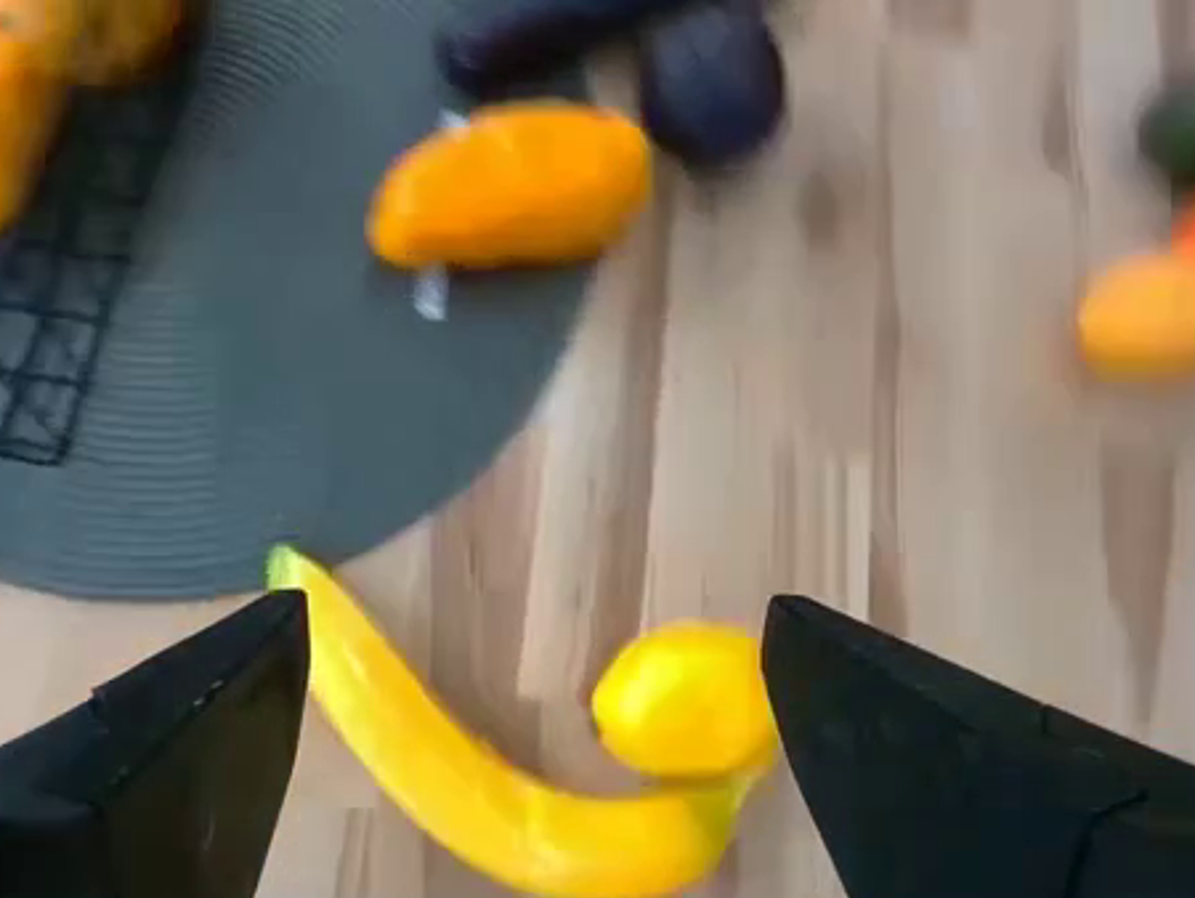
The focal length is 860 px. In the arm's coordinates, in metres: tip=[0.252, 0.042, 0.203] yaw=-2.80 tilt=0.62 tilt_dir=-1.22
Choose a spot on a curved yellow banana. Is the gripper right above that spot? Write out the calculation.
Curved yellow banana: pixel (471, 782)
Where the gripper would land: (509, 696)
Offset right in the picture ≈ -0.014 m
Offset up in the picture ≈ -0.028 m
Picture right, in the arm's axes = (cos(yaw), sin(yaw)) = (cos(-2.80), sin(-2.80)) = (-0.942, -0.335)
Picture up, in the arm's axes = (-sin(yaw), cos(yaw)) = (0.335, -0.942)
Move = offset right × picture right + offset up × picture up = -0.014 × (-0.942, -0.335) + (-0.028) × (0.335, -0.942) = (0.004, 0.031) m
Goal = tip + move = (0.252, 0.042) + (0.004, 0.031) = (0.256, 0.073) m
Distance to move = √(0.004² + 0.031²) = 0.031 m
Lined up (within 0.02 m)? 0.031 ≥ 0.02, so no
